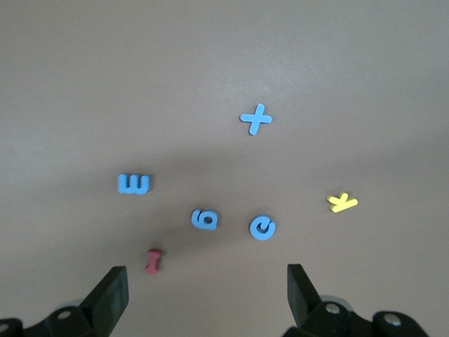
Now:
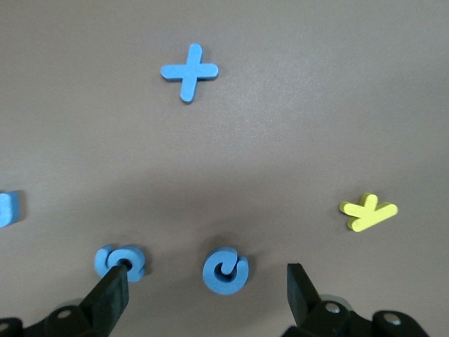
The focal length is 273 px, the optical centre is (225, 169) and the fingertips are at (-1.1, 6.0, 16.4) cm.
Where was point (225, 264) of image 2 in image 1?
[263, 223]
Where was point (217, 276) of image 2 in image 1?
[258, 230]
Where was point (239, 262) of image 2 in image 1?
[270, 223]
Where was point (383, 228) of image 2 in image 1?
[349, 211]
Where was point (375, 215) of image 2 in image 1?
[345, 204]
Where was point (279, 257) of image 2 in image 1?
[291, 222]
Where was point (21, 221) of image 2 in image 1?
[151, 191]
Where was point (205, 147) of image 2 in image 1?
[259, 160]
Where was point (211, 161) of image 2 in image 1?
[261, 167]
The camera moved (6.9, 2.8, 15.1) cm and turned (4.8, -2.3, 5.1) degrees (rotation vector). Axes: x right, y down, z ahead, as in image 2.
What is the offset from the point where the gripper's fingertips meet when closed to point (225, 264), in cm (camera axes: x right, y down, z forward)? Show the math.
Match in image 1: (263, 223)
Lens distortion: small
Without the rotation = (263, 223) rotated by (-4.8, 2.3, -5.1) degrees = (281, 243)
Parallax in x = 281 − 225 = 56 px
Pixels from centre = 281 − 225 = 56 px
Depth = (focal length × move right − pixels from centre × move ahead) / parallax = (273 × 6.9 − 56 × 15.1) / 56 = (1883.7 − 845.6) / 56 = 1038.1 / 56 = 18.5 cm
Right of the camera = (x − centre x) × depth / focal length = (225 − 225) × 18.5 / 273 = 0.0 cm
Down from the camera = (y − centre y) × depth / focal length = (264 − 169) × 18.5 / 273 = 6.4 cm
Offset = (right, down, depth) − fingertips = (0.0, 6.4, 18.5) − (-1.1, 6.0, 16.4) = (1.1, 0.4, 2.1) cm
If I closed now, would that point be between the fingertips? no
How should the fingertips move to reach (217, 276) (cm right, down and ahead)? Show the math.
Match in image 1: (258, 230)
Lens distortion: small
Without the rotation = (258, 230) rotated by (-4.8, 2.3, -5.1) degrees = (277, 251)
Parallax in x = 277 − 217 = 60 px
Pixels from centre = 277 − 225 = 52 px
Depth = (focal length × move right − pixels from centre × move ahead) / parallax = (273 × 6.9 − 52 × 15.1) / 60 = (1883.7 − 785.2) / 60 = 1098.5 / 60 = 18.3 cm
Right of the camera = (x − centre x) × depth / focal length = (217 − 225) × 18.3 / 273 = -0.5 cm
Down from the camera = (y − centre y) × depth / focal length = (276 − 169) × 18.3 / 273 = 7.2 cm
Offset = (right, down, depth) − fingertips = (-0.5, 7.2, 18.3) − (-1.1, 6.0, 16.4) = (0.6, 1.2, 1.9) cm
If I closed now, would that point be between the fingertips? no
